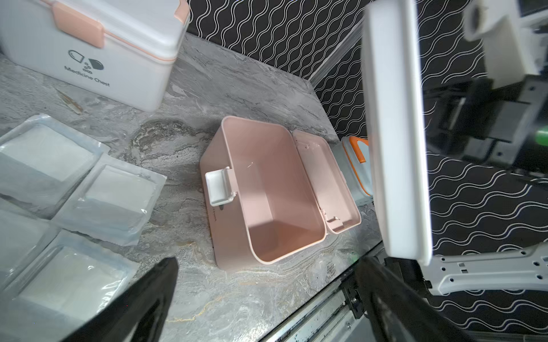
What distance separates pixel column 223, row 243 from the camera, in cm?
Approximately 29.3cm

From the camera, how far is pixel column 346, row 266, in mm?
Approximately 497mm

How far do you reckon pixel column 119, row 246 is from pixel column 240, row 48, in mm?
Approximately 666mm

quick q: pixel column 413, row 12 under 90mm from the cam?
No

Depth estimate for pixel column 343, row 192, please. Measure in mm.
Approximately 430mm

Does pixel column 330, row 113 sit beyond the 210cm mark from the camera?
No

